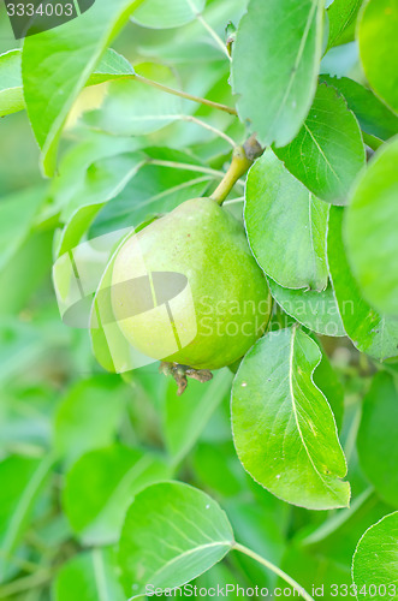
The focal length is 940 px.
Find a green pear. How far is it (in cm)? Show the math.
Position in the image: (190, 287)
Edges: (171, 212), (211, 368)
Size in the image = √((211 − 171)² + (368 − 212)²) = 161 px
Actual size ≈ 5.7 cm
Depth = focal length × actual size ÷ size in the image = 940 × 5.7 ÷ 161 = 33.3 cm
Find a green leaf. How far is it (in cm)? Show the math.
Position in the image: (287, 423)
Edges: (263, 339), (312, 507)
Size in the image = √((312 − 263)² + (507 − 339)²) = 175 px
Actual size ≈ 6.3 cm
Depth = focal length × actual size ÷ size in the image = 940 × 6.3 ÷ 175 = 33.8 cm
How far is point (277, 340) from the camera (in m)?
0.350
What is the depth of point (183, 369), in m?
0.358
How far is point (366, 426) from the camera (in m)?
0.446
